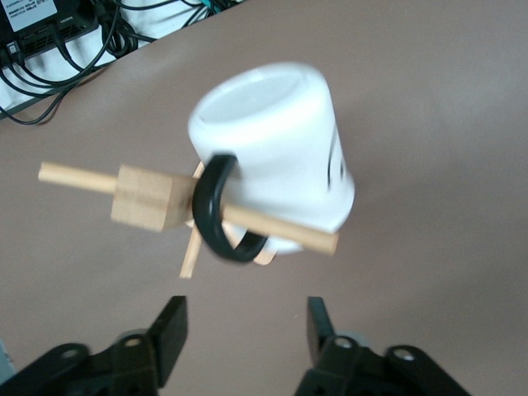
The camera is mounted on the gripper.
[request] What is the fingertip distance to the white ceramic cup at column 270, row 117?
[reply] 10.4 centimetres.
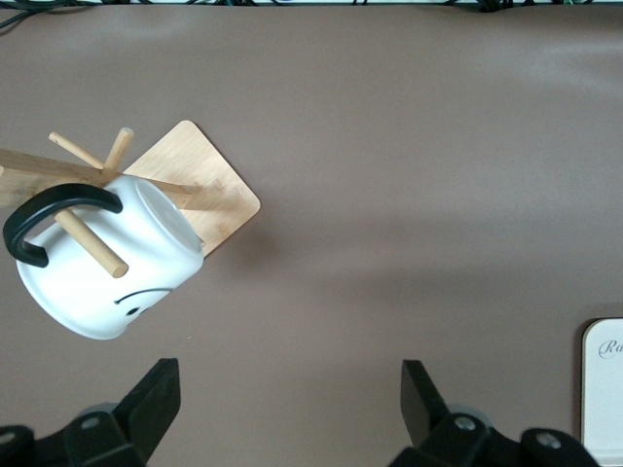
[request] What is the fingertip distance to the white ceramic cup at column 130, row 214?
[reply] 14.7 centimetres.
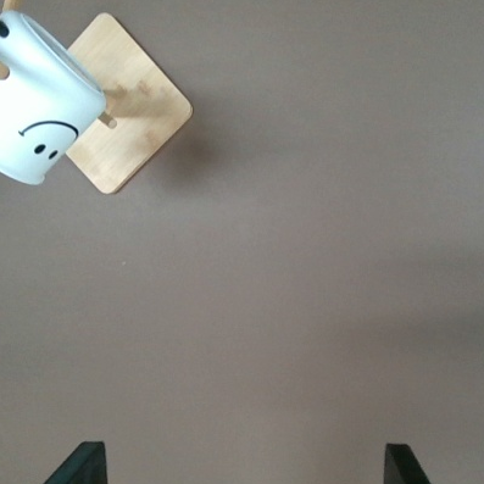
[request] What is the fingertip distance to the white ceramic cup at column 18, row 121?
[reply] 28.0 centimetres.
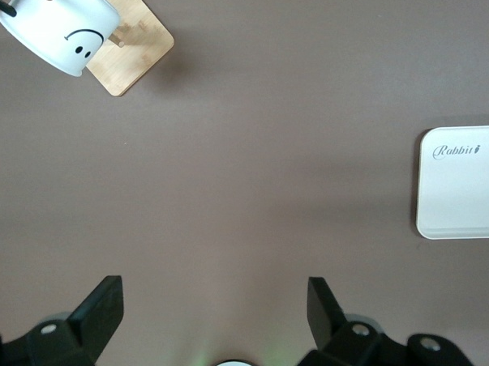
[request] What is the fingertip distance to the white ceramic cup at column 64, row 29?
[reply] 29.7 centimetres.
